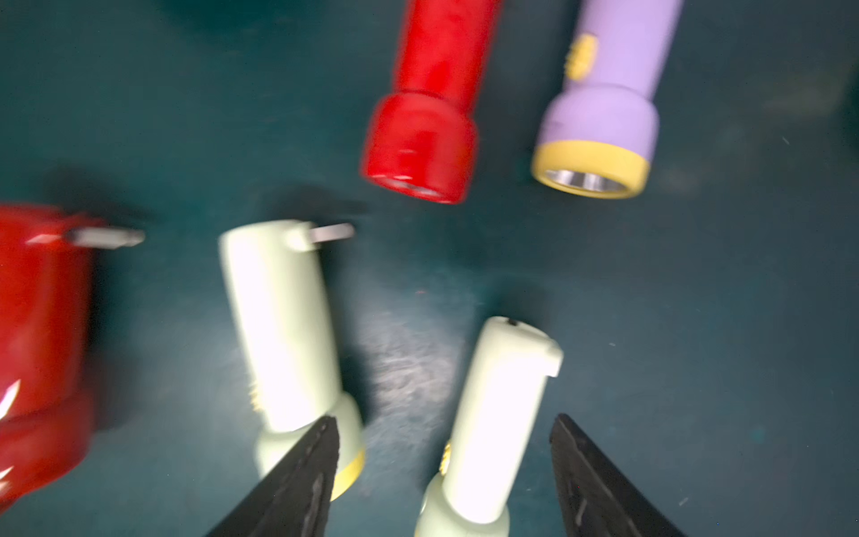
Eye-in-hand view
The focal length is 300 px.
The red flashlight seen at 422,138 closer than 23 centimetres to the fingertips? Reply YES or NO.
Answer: YES
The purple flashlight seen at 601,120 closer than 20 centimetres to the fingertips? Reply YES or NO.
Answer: YES
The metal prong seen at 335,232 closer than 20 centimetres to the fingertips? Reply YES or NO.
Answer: YES
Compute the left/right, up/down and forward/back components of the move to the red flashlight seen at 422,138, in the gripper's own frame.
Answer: left: 0.8 centimetres, up: 7.5 centimetres, forward: 6.3 centimetres
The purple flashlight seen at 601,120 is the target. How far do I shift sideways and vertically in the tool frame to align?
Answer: right: 6.3 centimetres, up: 8.1 centimetres
